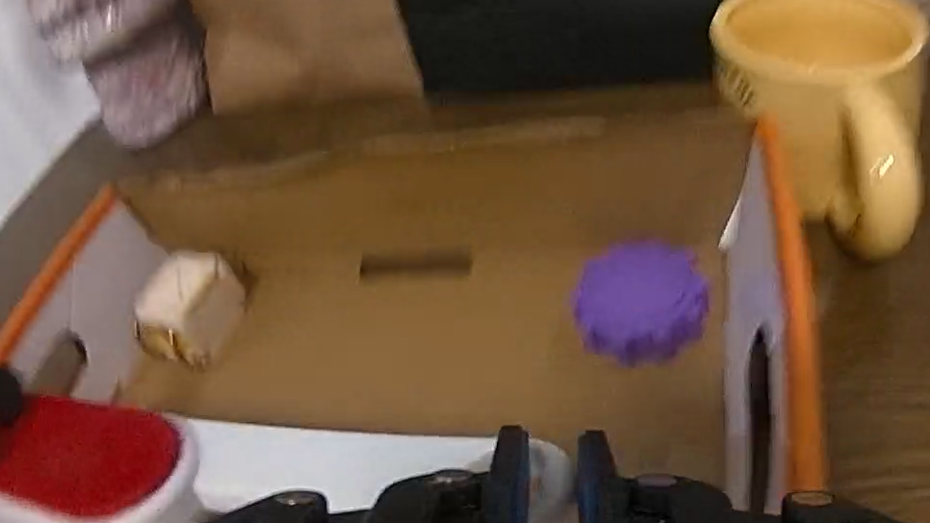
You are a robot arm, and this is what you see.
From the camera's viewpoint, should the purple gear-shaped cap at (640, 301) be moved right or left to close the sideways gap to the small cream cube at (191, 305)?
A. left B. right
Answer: A.
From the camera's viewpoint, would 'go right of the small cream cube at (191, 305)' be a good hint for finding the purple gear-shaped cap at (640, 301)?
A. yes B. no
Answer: A.
